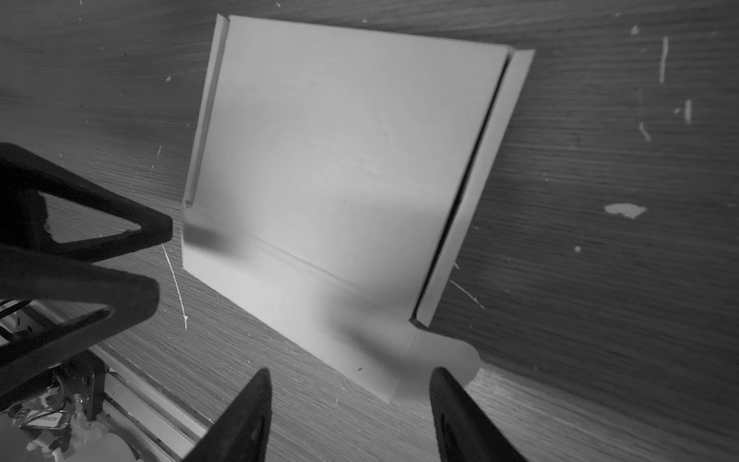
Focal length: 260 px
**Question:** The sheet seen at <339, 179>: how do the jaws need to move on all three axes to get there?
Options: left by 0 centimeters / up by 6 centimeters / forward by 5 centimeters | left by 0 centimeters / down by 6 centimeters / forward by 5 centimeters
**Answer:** left by 0 centimeters / up by 6 centimeters / forward by 5 centimeters

